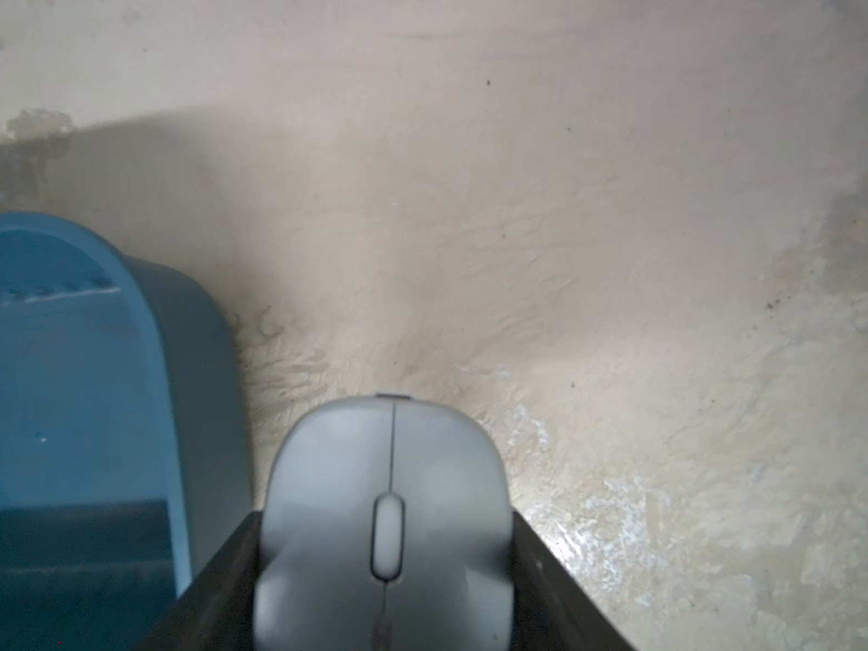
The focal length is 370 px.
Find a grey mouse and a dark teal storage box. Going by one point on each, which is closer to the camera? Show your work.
Grey mouse: at (385, 534), depth ≈ 7.5 cm
Dark teal storage box: at (56, 441), depth ≈ 18.9 cm
Comparison: 7.5 < 18.9
Answer: grey mouse
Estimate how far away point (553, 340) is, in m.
0.162
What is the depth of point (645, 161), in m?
0.155
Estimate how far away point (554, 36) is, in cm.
15.7
